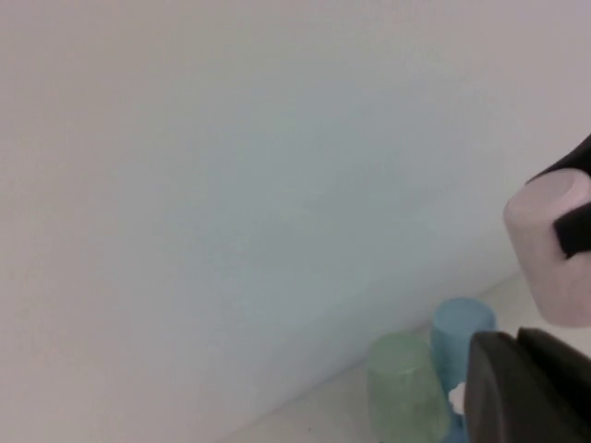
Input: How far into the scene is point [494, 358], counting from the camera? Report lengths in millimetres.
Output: 99 mm.
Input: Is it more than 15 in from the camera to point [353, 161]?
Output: Yes.
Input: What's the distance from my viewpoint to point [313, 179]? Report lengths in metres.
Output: 0.540 m.
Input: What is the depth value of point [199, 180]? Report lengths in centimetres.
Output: 48.6 cm.
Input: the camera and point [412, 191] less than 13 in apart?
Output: No.
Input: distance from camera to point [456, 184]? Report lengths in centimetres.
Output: 63.4 cm.
